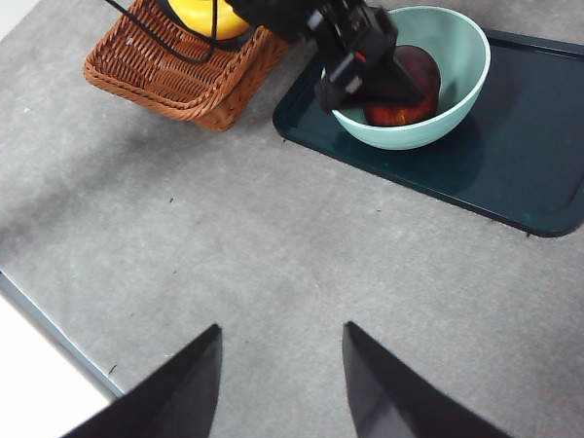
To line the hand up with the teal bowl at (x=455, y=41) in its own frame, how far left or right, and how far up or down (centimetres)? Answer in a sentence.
Aligning the claw with the teal bowl at (x=455, y=41) in the gripper's own frame takes 13.3 centimetres to the right and 8.6 centimetres up.

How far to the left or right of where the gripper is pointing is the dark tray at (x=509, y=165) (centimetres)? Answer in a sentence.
Laterally, the dark tray at (x=509, y=165) lies away from the gripper tips by 16.8 centimetres to the right.

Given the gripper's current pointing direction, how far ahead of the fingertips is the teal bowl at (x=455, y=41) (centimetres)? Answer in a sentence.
The axial distance from the jaws to the teal bowl at (x=455, y=41) is 26.4 centimetres.

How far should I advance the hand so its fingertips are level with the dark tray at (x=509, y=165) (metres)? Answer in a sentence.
The approach depth from the fingertips to the dark tray at (x=509, y=165) is about 0.215 metres.

